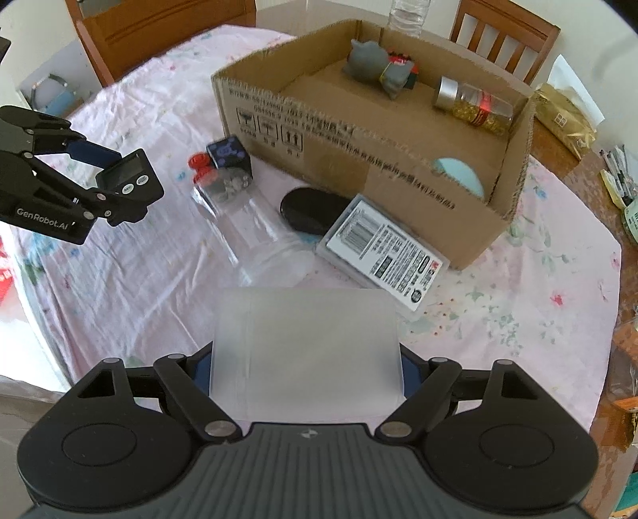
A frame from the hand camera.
[request] need distance the frosted plastic box at pixel (307, 343) to the spot at pixel (192, 131)
(Unit: centimetres) Leave out the unit.
[reply] 26.5
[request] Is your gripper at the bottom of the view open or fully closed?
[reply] Partly open, around a frosted box
[request] Which is closer to the camera if you compare the frosted plastic box at pixel (307, 343) and the cardboard box at pixel (399, 176)?
[reply] frosted plastic box
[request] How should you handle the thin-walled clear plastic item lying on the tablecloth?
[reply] Grip it gently so its thin walls don't get crushed.
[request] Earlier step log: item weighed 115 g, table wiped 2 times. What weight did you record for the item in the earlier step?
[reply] 115 g
[request] depth of the spot at pixel (160, 286)
(Unit: centimetres) Leave out the unit.
[reply] 20.7
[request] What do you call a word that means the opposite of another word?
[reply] A word with the opposite meaning is called an antonym.
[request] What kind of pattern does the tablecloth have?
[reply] A floral print
